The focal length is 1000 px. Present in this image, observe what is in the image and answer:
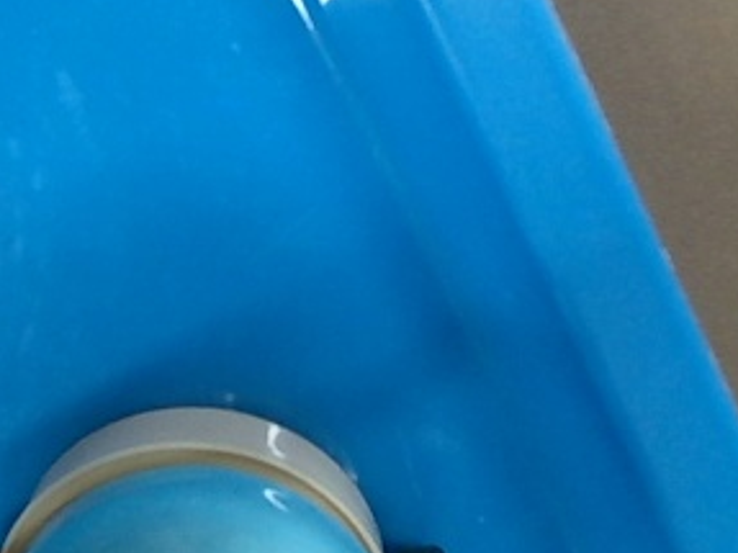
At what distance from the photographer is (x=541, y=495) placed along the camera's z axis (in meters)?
0.160

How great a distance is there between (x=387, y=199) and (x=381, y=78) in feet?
0.062

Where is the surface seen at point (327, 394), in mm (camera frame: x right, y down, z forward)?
(-7, 18, 154)

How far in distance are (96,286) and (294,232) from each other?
0.102 ft

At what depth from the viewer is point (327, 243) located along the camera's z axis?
0.149 meters

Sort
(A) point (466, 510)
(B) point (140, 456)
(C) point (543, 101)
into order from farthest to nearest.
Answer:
(A) point (466, 510) → (B) point (140, 456) → (C) point (543, 101)

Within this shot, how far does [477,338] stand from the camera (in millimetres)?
153

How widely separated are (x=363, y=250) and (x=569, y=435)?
0.039 metres

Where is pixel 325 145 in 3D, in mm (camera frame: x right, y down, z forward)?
(-7, -19, 146)

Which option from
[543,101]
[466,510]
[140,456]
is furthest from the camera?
[466,510]

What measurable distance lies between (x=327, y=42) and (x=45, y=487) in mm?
76

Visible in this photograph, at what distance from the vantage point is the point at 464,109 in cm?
11.9

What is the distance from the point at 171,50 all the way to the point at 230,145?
16mm

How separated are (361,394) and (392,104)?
1.77 inches

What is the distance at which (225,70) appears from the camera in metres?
0.142

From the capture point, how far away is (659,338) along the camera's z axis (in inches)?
4.98

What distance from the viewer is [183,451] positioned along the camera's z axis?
140mm

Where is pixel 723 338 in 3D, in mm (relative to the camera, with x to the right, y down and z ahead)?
(55, 9, 161)

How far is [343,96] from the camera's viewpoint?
0.145 m

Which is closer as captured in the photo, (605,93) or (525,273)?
(525,273)

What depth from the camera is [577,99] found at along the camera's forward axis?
12.0cm

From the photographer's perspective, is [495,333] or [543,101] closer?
[543,101]
